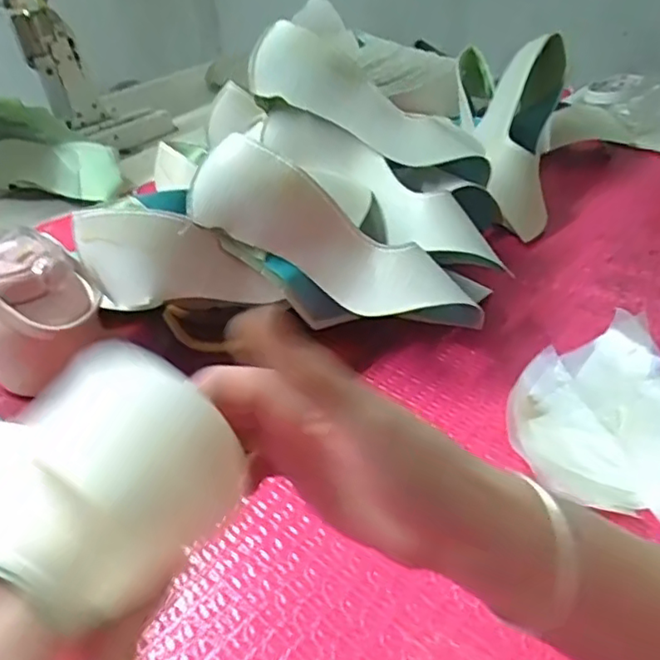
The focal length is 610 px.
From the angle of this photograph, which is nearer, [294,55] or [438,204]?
[438,204]

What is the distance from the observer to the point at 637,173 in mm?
858

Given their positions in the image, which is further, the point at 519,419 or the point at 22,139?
the point at 22,139

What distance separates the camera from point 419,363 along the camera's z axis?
0.577 metres

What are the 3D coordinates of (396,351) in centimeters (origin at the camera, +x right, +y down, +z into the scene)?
(6.5, 2.1, 59.7)

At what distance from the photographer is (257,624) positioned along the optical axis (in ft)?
1.268

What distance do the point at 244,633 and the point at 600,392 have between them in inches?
13.83

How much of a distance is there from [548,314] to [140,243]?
0.400 m

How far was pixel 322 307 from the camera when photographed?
0.533m

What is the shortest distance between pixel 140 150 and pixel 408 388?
0.667m

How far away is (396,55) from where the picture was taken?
3.180 ft

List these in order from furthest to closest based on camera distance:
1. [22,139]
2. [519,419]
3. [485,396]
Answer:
[22,139], [485,396], [519,419]

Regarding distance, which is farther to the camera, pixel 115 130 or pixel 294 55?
pixel 115 130

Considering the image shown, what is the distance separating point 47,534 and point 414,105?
0.977 metres

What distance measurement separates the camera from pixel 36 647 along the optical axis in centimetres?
13.4

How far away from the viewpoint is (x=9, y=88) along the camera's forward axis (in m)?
0.921

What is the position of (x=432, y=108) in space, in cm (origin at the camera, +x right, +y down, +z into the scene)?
(16.8, -36.3, 100.0)

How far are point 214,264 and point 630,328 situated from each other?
36.8 cm

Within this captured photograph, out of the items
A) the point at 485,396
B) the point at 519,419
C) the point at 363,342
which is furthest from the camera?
the point at 363,342

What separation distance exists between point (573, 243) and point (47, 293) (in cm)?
54.7

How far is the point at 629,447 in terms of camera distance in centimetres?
48.1

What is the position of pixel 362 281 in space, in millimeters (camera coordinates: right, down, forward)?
(28, -41, 515)

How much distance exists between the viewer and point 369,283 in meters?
0.515
